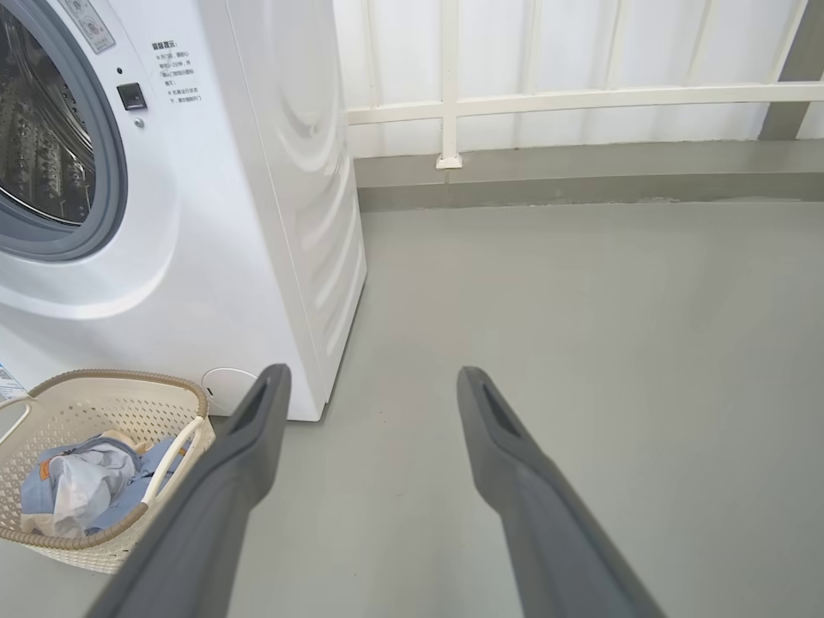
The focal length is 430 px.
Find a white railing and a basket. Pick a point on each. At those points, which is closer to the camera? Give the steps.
White railing: at (775, 91), depth ≈ 91.1 cm
Basket: at (88, 402), depth ≈ 60.7 cm
Compare the depths: 60.7 < 91.1
Closer to the camera: basket
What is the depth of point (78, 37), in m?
0.350
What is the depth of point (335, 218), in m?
0.658
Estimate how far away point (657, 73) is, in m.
0.961
